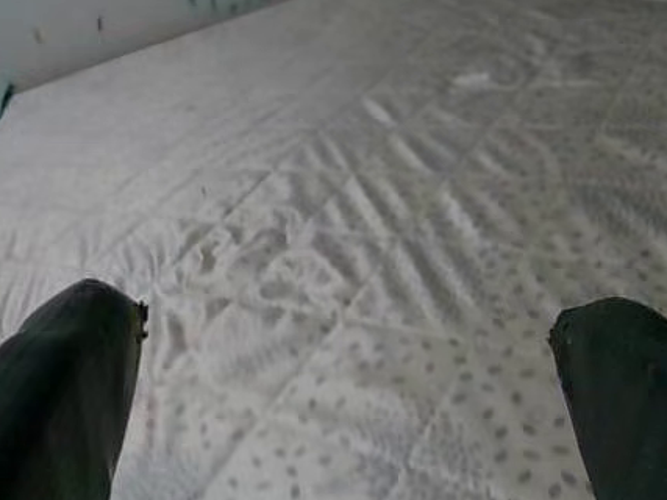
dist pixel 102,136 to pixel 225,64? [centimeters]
24.3 centimeters.
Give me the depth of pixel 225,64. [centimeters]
103.2 centimeters.
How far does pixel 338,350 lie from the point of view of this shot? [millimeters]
430 millimeters.
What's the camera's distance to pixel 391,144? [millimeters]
663 millimeters.
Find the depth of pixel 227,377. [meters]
0.434 meters.
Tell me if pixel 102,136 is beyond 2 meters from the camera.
Nope.
